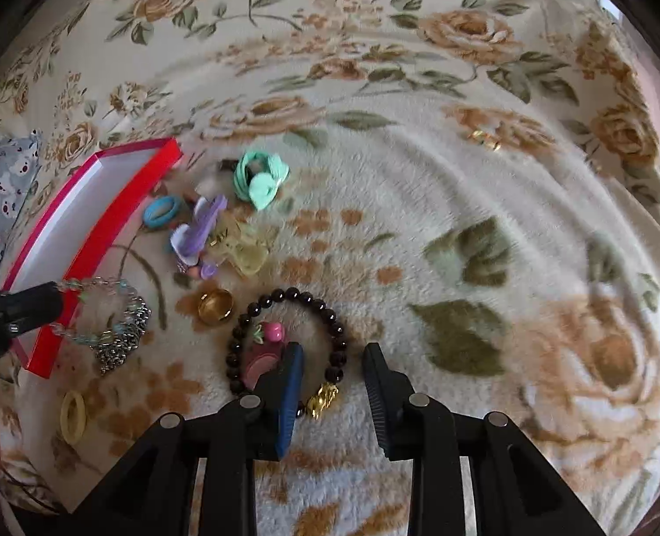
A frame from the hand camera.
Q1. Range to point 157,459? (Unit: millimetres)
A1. It's about 45 mm away.

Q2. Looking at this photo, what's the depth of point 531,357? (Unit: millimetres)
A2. Roughly 103 mm from the viewpoint.

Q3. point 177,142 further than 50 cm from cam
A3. no

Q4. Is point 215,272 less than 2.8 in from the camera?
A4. no

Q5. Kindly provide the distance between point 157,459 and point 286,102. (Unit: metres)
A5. I get 0.331 m.

